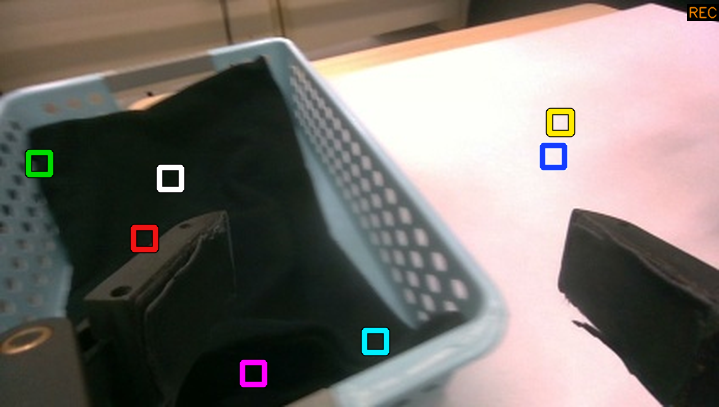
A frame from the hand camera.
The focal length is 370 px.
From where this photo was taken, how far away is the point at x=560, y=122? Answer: The camera is 35.4 cm from the point at x=560, y=122.
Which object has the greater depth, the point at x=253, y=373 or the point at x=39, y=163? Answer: That's the point at x=39, y=163.
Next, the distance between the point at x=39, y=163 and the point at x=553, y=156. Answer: Straight line: 39.1 cm.
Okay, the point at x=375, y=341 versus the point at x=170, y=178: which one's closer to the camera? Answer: Should be the point at x=375, y=341.
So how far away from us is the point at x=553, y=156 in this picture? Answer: 31.6 cm from the camera.
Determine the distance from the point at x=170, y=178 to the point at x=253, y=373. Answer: The distance is about 17.1 cm.
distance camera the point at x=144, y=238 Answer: I'd say 23.9 cm.
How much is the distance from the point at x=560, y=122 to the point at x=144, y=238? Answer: roughly 36.9 cm
